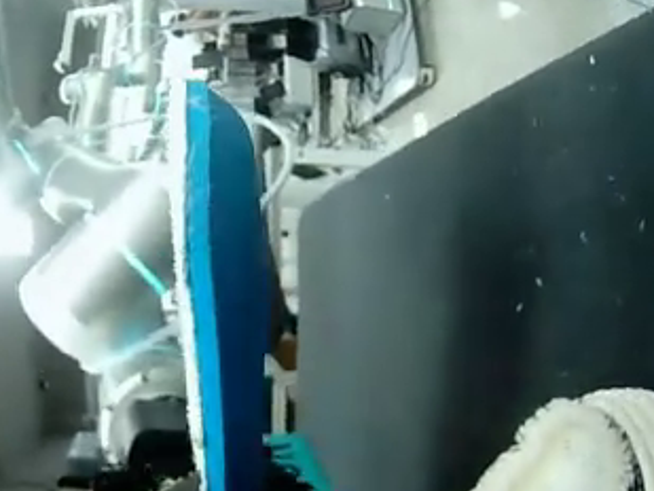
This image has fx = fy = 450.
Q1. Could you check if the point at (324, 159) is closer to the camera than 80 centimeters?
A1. no

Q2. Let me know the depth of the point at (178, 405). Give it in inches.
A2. ~10.1 inches

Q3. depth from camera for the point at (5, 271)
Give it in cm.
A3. ~343.4 centimeters

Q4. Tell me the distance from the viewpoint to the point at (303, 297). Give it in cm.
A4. ~68.1 centimeters

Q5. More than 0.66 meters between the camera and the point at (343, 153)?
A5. yes

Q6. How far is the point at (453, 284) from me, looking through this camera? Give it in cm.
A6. ~27.1 centimeters

